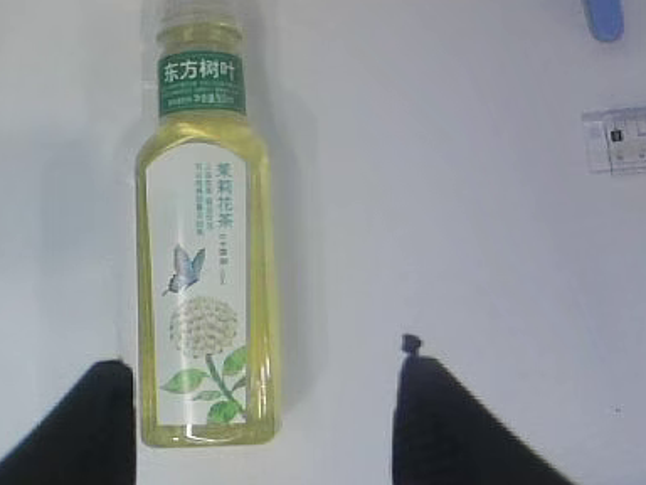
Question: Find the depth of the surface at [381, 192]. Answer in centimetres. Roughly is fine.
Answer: About 42 cm.

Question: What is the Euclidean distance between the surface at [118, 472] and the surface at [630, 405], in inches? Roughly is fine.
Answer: Around 14 in, point to point.

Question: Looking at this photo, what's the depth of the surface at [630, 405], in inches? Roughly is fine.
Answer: 16 in, roughly.

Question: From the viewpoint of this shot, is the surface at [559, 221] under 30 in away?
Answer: yes

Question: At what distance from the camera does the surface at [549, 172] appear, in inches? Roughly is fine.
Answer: I'd say 17 in.

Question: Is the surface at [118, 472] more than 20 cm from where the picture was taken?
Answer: no

